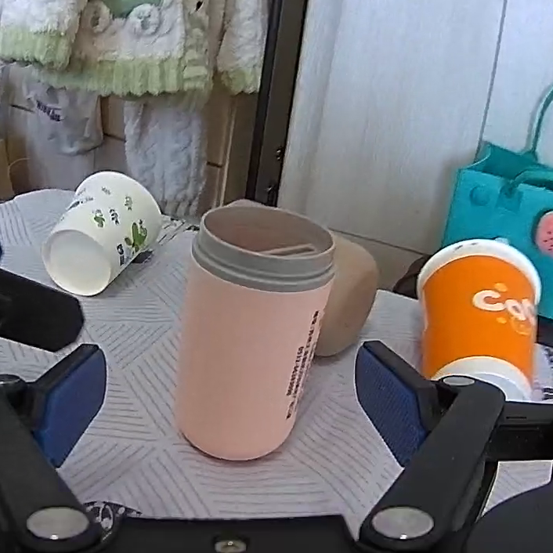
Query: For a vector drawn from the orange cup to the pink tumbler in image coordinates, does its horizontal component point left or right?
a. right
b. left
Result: b
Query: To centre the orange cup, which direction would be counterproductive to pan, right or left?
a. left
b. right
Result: a
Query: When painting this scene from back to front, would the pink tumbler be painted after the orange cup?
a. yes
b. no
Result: a
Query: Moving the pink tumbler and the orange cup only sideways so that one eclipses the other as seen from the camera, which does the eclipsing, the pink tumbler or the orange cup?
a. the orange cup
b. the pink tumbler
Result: b
